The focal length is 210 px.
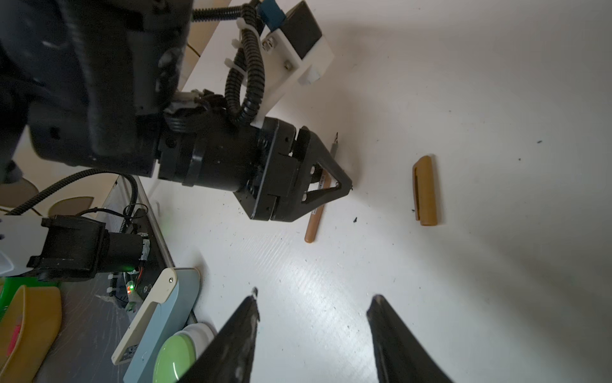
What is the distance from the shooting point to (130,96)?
9.1 centimetres

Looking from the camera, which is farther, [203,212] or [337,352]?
[203,212]

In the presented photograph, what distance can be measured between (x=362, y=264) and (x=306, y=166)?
0.111 metres

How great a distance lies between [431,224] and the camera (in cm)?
17.8

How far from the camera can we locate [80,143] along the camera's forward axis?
10.6cm

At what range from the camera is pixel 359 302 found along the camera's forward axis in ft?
0.657

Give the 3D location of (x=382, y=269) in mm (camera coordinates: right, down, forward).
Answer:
(63, 72, 198)

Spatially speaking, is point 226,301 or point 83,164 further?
point 226,301

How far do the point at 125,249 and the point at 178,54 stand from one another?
0.418m

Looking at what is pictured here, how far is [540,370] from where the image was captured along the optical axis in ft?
0.446

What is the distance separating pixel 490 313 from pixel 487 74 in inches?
7.37

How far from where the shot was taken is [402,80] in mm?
235

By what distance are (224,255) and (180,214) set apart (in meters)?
0.153

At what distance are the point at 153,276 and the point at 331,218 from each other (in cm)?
34.2

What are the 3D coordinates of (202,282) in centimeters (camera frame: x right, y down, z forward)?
(-16.5, 13.4, 31.8)

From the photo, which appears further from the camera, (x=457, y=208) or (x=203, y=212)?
(x=203, y=212)

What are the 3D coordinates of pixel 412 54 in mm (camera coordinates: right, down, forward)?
(110, -136, 237)

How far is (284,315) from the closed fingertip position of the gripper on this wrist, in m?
0.168

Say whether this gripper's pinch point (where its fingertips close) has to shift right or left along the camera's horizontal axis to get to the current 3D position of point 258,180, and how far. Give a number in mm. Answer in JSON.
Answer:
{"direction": "left", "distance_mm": 38}

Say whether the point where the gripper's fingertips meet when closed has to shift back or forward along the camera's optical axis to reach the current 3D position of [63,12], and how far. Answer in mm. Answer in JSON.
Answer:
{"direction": "back", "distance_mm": 30}

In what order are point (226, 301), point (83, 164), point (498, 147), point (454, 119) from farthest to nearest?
point (226, 301) > point (454, 119) > point (498, 147) > point (83, 164)

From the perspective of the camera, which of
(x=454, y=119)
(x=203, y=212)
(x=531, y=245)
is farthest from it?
(x=203, y=212)

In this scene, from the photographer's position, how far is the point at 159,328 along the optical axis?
28.1 cm

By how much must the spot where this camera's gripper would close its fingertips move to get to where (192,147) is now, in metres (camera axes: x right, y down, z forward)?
(-0.074, -0.073, 0.039)

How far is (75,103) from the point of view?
0.092 metres

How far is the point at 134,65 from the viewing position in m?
0.082

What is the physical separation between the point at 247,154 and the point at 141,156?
6.0 centimetres
